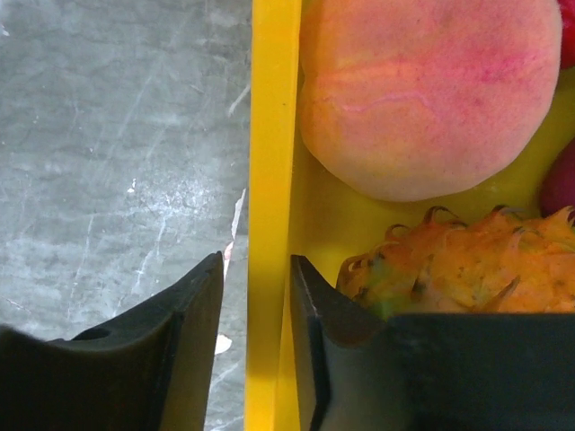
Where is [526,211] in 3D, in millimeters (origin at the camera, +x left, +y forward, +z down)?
(-102, 171, -2)

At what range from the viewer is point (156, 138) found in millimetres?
166

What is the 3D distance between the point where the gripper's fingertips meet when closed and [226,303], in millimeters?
60

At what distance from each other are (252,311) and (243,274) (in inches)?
2.46

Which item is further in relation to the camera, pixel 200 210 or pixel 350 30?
pixel 200 210

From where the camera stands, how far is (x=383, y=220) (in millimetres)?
174

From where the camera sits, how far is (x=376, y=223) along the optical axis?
6.90 inches

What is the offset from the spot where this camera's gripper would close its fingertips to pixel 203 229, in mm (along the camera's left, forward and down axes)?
(28, 34, -11)

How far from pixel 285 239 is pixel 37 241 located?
13.5cm

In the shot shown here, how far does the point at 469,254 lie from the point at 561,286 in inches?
0.99

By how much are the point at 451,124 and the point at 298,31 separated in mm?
48

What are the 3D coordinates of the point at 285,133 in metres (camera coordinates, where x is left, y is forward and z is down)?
(0.001, 0.111, -0.023)

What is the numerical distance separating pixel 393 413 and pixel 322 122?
0.09 metres

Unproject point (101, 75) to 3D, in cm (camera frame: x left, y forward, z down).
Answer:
(7.6, 15.5, -5.7)

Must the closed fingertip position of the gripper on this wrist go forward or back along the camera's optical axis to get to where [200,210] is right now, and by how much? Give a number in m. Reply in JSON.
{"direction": "forward", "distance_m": 0.030}

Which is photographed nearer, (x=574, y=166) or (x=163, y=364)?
(x=163, y=364)

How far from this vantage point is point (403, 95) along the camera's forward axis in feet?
0.35

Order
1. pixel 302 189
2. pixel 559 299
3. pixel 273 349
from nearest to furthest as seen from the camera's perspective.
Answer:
pixel 559 299, pixel 273 349, pixel 302 189

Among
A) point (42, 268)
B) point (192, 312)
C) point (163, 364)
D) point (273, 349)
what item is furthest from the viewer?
point (42, 268)

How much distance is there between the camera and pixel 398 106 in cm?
10.7

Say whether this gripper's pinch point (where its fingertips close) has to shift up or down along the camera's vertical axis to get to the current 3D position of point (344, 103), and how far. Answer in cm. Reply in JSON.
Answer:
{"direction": "up", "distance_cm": 5.0}

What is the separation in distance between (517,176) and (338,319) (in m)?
0.13

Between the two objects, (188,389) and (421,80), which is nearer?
(188,389)

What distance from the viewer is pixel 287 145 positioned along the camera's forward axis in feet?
0.37

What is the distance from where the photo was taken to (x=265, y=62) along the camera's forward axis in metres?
0.10

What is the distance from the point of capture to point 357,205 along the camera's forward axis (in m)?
0.17

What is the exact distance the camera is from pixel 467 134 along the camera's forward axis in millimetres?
107
